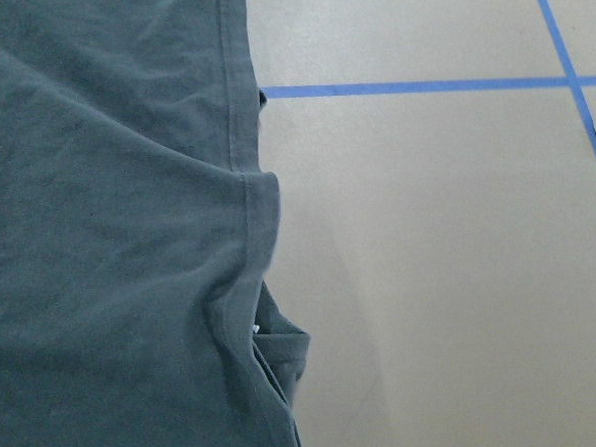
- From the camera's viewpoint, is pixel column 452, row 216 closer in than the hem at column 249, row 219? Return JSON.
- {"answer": false}
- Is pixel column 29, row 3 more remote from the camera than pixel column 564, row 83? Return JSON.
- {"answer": false}
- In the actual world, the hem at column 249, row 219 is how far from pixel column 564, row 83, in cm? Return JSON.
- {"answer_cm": 30.2}
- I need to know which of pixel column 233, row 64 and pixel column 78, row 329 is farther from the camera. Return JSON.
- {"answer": "pixel column 233, row 64"}
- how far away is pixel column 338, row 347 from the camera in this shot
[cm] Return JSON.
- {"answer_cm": 30.1}
